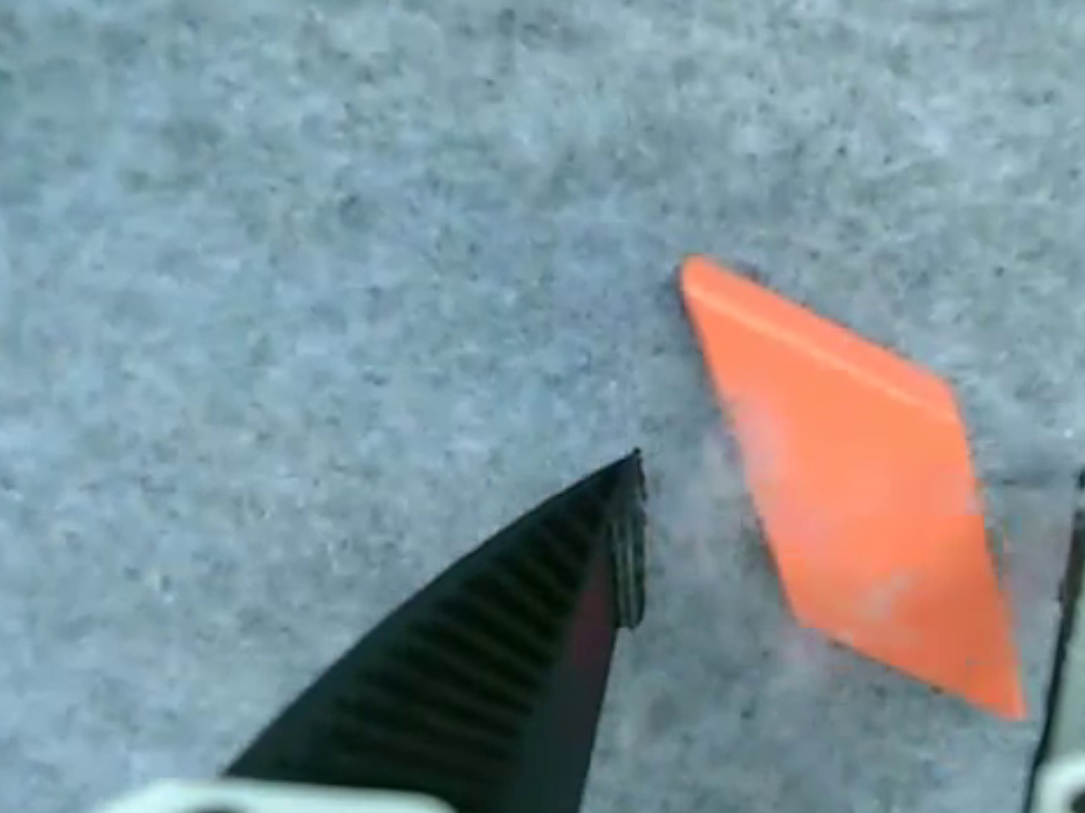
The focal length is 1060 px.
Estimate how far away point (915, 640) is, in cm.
13.1
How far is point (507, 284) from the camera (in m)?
0.120
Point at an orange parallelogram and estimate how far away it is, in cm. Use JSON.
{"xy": [854, 481], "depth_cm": 12.1}
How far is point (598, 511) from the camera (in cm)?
11.8
